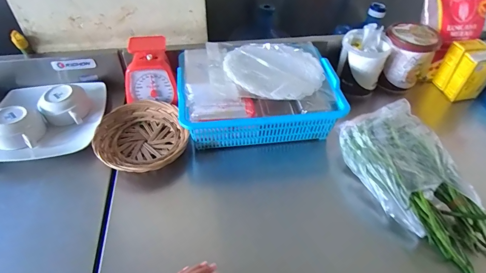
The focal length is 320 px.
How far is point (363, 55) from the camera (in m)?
0.728
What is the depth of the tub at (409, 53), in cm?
80.3
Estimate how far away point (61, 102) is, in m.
0.707
